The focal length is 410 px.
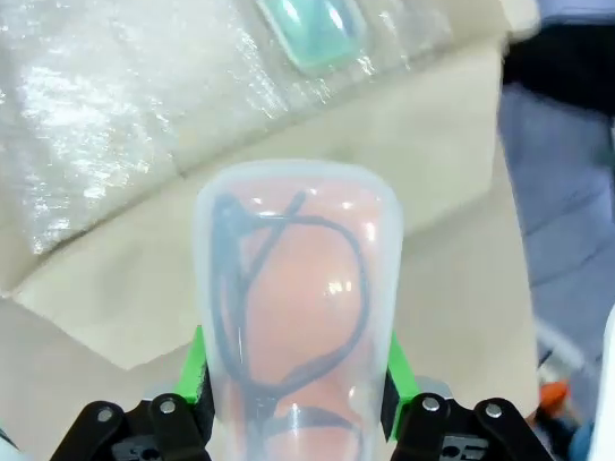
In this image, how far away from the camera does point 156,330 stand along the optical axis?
0.934ft

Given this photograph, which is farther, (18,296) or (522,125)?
(522,125)

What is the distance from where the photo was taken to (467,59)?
8.88 inches

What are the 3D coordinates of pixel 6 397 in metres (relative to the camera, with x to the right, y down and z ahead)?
(-0.317, 0.169, 0.318)

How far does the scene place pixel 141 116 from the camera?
27.9 centimetres

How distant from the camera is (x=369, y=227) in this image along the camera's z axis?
11.2cm

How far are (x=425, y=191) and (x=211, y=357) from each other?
0.217 metres

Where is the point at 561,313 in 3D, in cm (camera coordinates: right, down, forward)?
(113.6, 36.5, 156.5)

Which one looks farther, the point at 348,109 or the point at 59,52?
the point at 59,52

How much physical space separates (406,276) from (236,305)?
0.891 feet

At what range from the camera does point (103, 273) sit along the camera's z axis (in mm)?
223

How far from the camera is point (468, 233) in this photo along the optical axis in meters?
0.365

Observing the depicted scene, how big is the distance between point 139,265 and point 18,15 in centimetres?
23.6

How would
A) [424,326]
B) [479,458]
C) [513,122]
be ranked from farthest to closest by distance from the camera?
[513,122], [424,326], [479,458]

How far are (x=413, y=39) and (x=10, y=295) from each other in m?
0.332

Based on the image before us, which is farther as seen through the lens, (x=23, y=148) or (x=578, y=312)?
(x=578, y=312)

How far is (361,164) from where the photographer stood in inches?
9.59

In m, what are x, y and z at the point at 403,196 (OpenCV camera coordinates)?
(0.068, -0.024, 0.283)

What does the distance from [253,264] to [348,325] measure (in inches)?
1.29

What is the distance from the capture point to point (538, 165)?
1.354 m

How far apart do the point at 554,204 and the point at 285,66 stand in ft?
4.916

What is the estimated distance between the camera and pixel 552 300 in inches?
60.42

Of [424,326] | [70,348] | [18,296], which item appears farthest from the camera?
[424,326]
